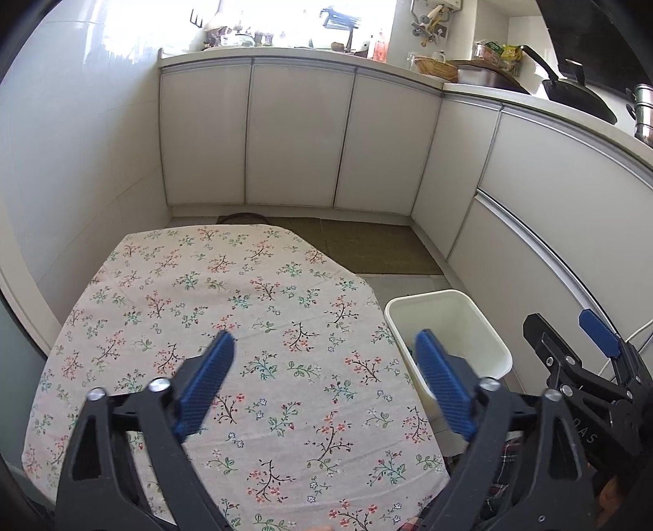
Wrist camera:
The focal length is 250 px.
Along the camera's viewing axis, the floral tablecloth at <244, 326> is 370 millimeters out.
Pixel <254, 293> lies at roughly 427 millimeters from the camera.
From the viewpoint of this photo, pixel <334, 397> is 301 millimeters away.
